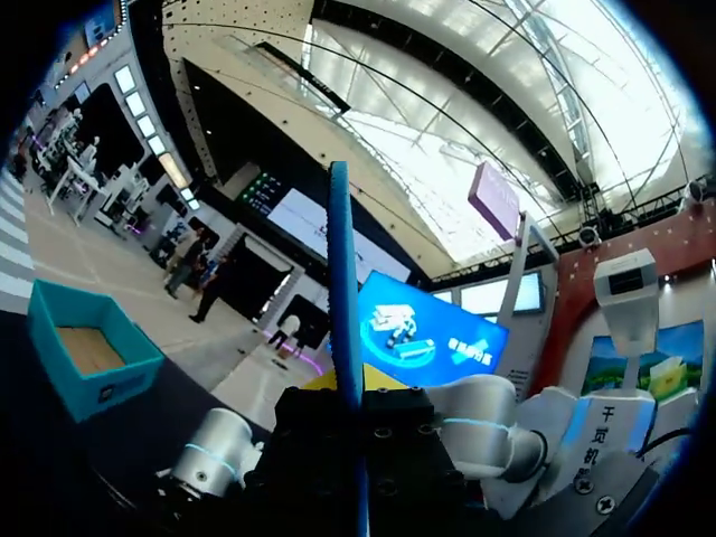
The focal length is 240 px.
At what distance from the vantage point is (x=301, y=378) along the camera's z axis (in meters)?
5.28

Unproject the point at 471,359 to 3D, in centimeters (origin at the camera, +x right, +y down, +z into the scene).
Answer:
(70.6, 52.2, 125.6)

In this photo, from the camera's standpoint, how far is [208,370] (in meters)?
2.49

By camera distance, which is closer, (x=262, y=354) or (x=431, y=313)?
(x=431, y=313)

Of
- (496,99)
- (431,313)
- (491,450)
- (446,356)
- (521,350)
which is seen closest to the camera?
(491,450)

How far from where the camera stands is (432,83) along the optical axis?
3.47 meters

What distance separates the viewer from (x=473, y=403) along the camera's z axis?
29.4 centimetres

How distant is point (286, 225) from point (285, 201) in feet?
2.51

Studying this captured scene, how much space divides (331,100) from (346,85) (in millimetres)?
628

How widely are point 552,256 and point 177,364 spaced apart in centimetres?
465.9

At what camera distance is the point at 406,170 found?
570.3 centimetres

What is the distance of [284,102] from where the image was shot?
17.320ft

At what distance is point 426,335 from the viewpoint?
1402 millimetres

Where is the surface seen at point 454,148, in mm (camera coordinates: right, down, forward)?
(2251, -2866, 4508)

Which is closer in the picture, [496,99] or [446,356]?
[446,356]

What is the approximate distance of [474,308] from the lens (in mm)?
3316

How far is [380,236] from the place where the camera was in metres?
7.29

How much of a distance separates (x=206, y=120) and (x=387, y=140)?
18.329 feet

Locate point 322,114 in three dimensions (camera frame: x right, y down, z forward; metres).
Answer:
(-0.923, -4.446, 5.481)

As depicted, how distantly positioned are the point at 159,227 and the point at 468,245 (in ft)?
28.00

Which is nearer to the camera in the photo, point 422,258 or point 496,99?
point 496,99

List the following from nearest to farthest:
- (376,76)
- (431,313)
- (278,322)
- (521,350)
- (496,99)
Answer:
(431,313), (521,350), (496,99), (376,76), (278,322)

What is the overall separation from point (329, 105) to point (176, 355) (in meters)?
6.58
